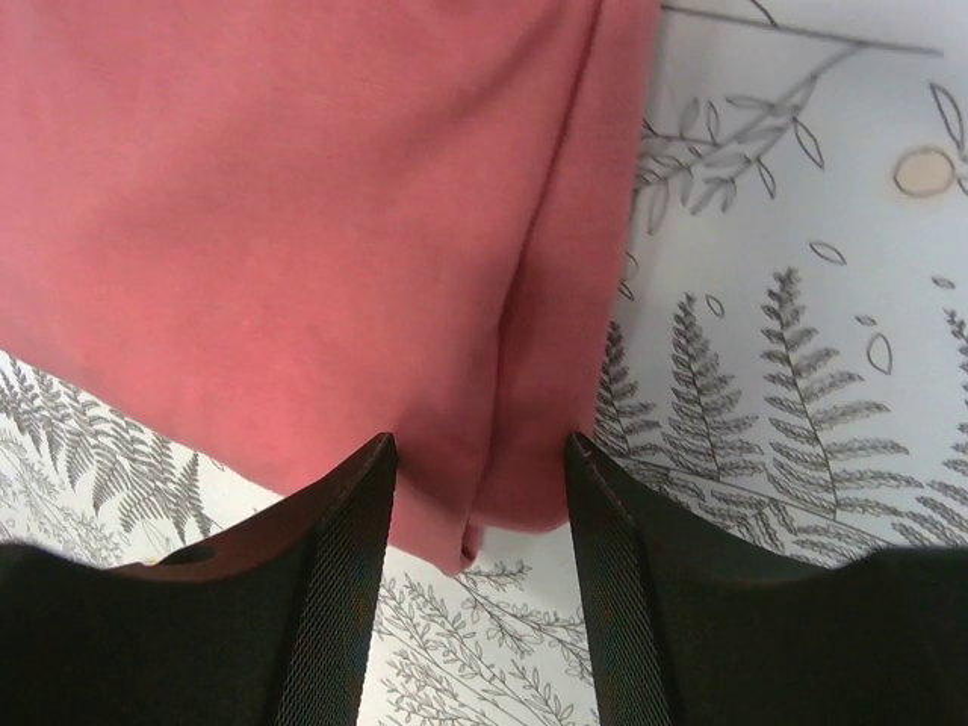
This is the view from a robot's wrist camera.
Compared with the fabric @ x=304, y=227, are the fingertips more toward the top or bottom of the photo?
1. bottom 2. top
1. bottom
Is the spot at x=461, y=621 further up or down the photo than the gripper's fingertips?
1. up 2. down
2. down
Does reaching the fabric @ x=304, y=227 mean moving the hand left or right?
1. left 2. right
1. left
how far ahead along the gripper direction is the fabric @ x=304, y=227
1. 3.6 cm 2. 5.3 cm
1. 3.6 cm
